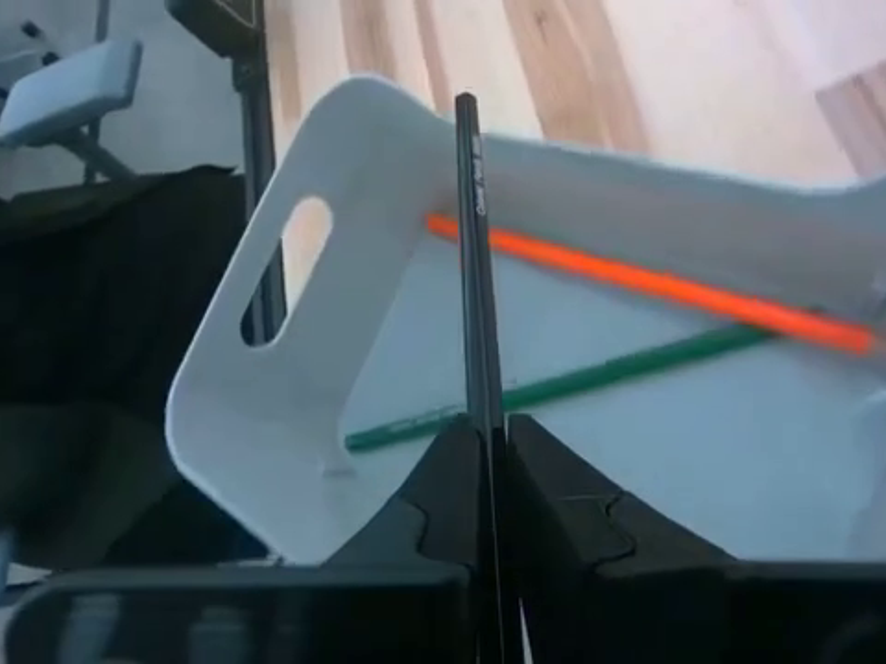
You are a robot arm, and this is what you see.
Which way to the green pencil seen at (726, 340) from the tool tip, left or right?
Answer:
right
